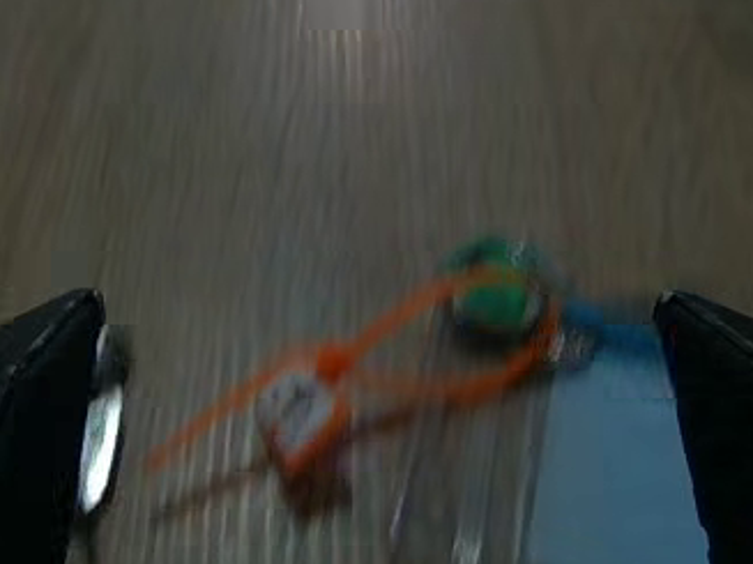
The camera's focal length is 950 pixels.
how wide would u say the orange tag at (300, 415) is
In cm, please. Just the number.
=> 1.6
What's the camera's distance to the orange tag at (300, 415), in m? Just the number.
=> 0.171
